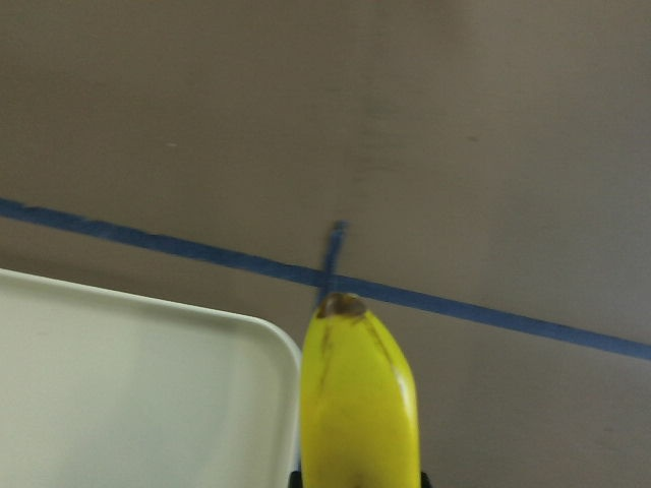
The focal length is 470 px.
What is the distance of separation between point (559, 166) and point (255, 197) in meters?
0.222

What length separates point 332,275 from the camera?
29.7 cm

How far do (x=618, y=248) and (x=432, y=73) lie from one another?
190mm

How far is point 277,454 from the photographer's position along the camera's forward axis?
279 mm

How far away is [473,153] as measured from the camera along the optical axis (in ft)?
1.079

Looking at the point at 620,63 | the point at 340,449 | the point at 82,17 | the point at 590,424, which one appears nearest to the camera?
the point at 340,449

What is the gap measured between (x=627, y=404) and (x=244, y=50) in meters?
0.361

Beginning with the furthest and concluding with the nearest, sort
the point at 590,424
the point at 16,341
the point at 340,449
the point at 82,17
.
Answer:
1. the point at 590,424
2. the point at 82,17
3. the point at 16,341
4. the point at 340,449

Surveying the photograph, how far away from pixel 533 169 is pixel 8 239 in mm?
336

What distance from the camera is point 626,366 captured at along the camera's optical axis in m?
0.342

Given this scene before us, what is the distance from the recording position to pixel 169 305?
0.269 meters

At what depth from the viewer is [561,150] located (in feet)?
1.137

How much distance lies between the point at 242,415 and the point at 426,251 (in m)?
0.154

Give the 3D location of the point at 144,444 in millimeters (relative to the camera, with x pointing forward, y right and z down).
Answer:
(259, -99, 109)

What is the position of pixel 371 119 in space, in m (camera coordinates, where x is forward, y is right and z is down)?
(0.313, 0.030, -0.084)

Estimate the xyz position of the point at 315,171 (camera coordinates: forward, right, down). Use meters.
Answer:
(0.301, -0.006, -0.048)

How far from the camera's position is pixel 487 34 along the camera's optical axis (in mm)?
341

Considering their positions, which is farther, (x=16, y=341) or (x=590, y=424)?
(x=590, y=424)

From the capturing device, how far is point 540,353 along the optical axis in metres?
0.327

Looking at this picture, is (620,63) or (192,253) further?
(620,63)

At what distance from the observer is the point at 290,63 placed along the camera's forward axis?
304mm

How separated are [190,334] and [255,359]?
4.0 centimetres
